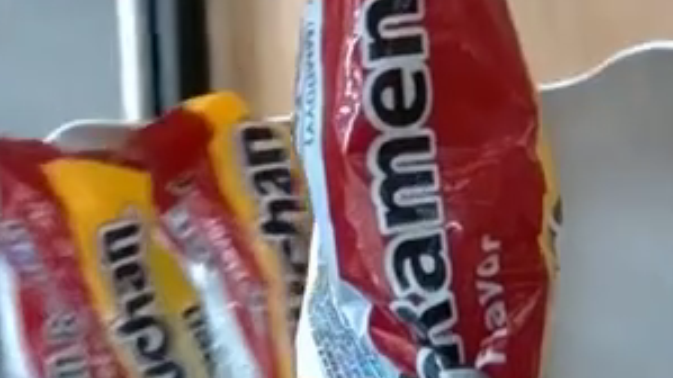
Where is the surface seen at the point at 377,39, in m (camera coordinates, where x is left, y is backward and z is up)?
(-0.005, -0.085, 0.017)

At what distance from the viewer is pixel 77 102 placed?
5.074ft

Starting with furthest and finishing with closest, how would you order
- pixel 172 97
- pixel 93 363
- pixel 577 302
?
pixel 172 97 → pixel 577 302 → pixel 93 363

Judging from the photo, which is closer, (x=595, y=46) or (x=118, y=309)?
(x=118, y=309)

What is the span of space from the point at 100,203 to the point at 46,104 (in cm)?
150.7

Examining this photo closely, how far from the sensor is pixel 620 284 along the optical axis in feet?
0.691

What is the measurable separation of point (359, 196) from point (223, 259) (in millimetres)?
111

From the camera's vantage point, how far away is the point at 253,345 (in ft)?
0.604

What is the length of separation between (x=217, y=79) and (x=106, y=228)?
108mm

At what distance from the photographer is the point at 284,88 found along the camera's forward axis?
27.3cm

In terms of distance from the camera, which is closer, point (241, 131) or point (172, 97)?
point (241, 131)

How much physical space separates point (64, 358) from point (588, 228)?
152 mm

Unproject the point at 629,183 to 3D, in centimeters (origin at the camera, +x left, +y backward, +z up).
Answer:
(-8.7, -21.1, 0.2)

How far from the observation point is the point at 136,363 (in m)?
0.193

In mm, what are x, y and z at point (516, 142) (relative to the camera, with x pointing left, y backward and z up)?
(-20, -82, 5)

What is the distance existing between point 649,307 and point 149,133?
150 mm

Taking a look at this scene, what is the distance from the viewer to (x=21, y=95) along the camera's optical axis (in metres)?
1.627

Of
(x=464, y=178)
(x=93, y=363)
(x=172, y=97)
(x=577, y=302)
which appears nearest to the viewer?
(x=464, y=178)

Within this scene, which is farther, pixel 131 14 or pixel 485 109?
pixel 131 14

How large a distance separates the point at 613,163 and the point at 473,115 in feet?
0.482

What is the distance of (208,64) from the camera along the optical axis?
290mm

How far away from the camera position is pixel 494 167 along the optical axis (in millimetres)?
81

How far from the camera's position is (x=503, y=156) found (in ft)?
0.267
